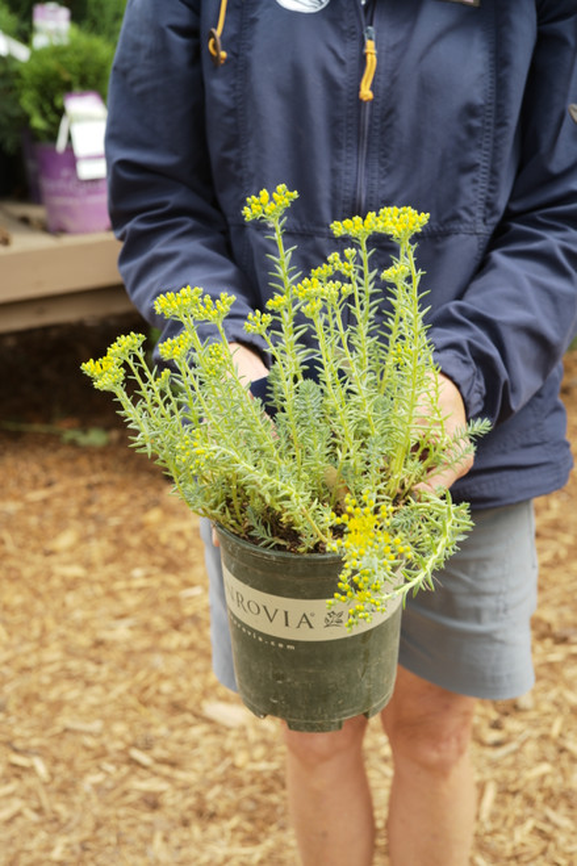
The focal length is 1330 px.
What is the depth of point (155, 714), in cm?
220.9
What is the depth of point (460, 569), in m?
1.503
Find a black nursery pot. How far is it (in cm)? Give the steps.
Pixel: (304, 640)
Opposite edges: (217, 530), (367, 714)
Apparent size = √((367 − 217)² + (714 − 530)²) = 237 px
True size ≈ 21.9 cm
Depth = focal length × true size ÷ apparent size = 1330 × 21.9 ÷ 237 = 122.9 cm
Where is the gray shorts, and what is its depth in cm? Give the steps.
Pixel: (451, 613)
Opposite edges: (212, 628), (535, 605)
Apparent size = √((535 − 212)² + (628 − 605)²) = 324 px
True size ≈ 37.2 cm
Depth = focal length × true size ÷ apparent size = 1330 × 37.2 ÷ 324 = 152.7 cm
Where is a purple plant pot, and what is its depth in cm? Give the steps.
Pixel: (70, 193)
Opposite edges: (38, 145), (93, 230)
Apparent size = √((93 − 38)² + (230 − 145)²) = 101 px
True size ≈ 21.4 cm
Depth = focal length × true size ÷ apparent size = 1330 × 21.4 ÷ 101 = 281.8 cm
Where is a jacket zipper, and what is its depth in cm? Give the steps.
Pixel: (362, 132)
Opposite edges: (362, 216), (364, 0)
Apparent size = √((364 − 362)² + (216 − 0)²) = 216 px
True size ≈ 23.0 cm
Depth = focal length × true size ÷ apparent size = 1330 × 23.0 ÷ 216 = 141.6 cm
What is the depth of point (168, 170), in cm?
148.7
